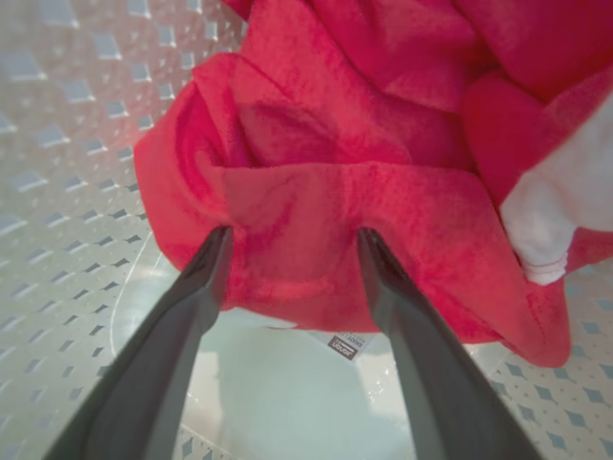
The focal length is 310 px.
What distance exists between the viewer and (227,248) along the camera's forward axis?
94 mm

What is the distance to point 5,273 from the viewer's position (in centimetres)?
7.2

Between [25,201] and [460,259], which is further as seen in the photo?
[460,259]

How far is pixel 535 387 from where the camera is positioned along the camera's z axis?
158mm

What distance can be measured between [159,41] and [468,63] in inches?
3.74

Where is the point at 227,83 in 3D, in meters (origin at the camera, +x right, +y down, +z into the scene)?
(-0.025, -0.047, 0.098)

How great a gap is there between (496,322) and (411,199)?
0.222 feet

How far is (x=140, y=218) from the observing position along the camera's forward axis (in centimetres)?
12.1

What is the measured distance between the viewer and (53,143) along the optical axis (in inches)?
2.62

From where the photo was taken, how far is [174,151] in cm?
9.3

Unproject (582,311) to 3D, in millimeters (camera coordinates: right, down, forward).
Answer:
(134, 40, 156)

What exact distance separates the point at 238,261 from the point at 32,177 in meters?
0.063

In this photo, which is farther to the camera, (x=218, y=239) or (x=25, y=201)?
(x=218, y=239)

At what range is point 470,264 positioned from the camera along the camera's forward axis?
0.408ft

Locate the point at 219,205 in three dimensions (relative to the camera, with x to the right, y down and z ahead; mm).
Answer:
(-28, -8, 100)

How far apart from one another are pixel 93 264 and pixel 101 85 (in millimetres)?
66

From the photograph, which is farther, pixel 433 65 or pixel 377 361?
pixel 377 361

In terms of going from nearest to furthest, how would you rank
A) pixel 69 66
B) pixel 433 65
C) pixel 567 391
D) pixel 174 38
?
pixel 69 66
pixel 174 38
pixel 433 65
pixel 567 391

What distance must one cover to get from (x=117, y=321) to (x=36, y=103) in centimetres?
10.9

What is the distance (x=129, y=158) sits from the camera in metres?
0.096

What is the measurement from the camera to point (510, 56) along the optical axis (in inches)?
3.49

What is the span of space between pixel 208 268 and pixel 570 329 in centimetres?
17.6

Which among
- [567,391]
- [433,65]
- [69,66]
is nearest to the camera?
[69,66]
